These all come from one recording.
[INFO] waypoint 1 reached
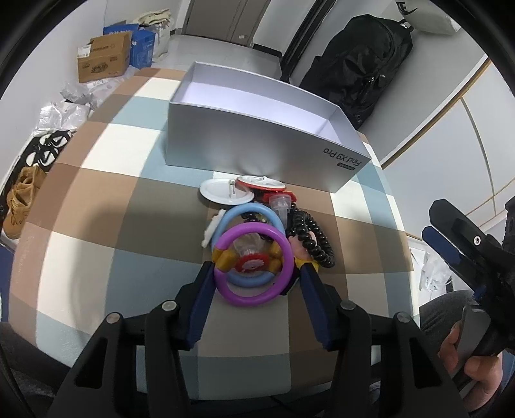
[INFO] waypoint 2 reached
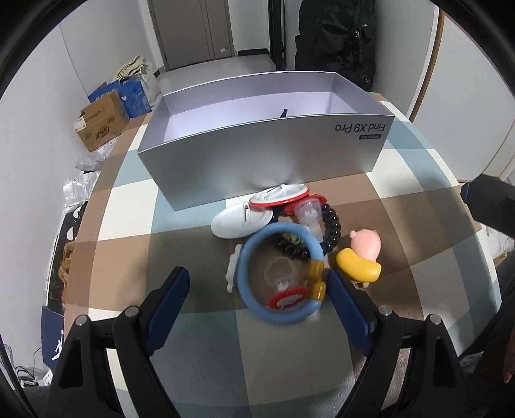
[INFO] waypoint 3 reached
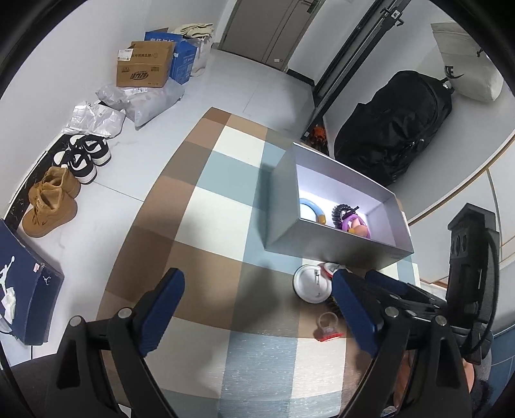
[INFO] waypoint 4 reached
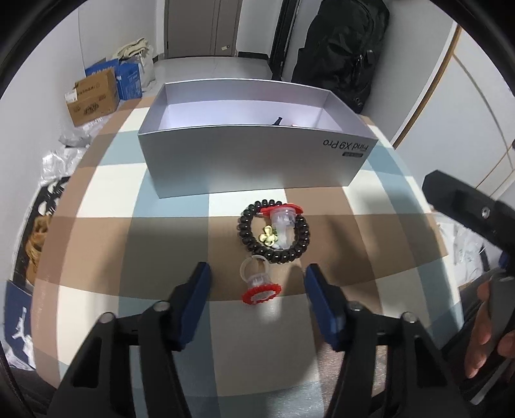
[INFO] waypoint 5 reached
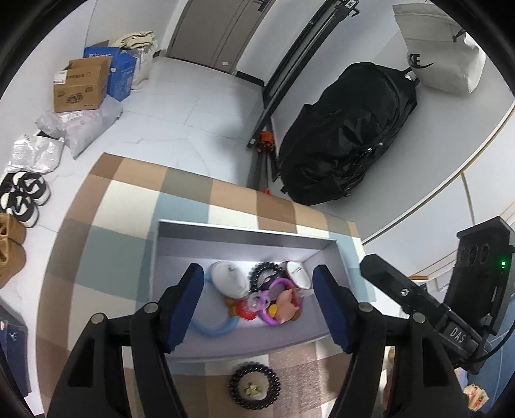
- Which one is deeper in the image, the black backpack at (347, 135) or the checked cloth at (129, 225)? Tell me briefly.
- the black backpack
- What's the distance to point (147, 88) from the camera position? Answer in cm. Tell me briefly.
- Roughly 100.7 centimetres.
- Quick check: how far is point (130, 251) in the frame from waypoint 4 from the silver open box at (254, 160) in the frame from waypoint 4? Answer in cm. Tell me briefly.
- Approximately 11.0 centimetres.
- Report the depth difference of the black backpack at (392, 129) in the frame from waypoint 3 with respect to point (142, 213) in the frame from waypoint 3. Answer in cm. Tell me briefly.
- About 22.8 centimetres.
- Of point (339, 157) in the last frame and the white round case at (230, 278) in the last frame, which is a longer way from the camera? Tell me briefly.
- Point (339, 157) in the last frame.
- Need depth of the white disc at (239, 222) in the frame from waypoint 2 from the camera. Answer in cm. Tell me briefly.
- It's about 13.0 centimetres away.
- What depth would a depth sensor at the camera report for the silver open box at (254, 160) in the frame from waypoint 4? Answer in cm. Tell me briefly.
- Its depth is about 13.5 centimetres.
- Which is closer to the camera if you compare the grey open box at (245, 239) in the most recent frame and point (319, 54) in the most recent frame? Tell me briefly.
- The grey open box at (245, 239) in the most recent frame is in front.
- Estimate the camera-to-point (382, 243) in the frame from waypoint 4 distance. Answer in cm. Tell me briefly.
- 15.4 centimetres.
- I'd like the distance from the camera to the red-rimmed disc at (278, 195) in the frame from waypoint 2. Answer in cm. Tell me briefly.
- The camera is 13.1 centimetres from the red-rimmed disc at (278, 195) in the frame from waypoint 2.
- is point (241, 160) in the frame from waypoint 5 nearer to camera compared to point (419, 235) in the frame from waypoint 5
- nope
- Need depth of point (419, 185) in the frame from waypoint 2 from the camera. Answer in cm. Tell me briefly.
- Approximately 14.8 centimetres.
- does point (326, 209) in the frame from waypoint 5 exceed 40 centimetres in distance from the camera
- yep
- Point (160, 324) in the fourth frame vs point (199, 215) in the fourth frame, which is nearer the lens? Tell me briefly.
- Point (160, 324) in the fourth frame sits closer.
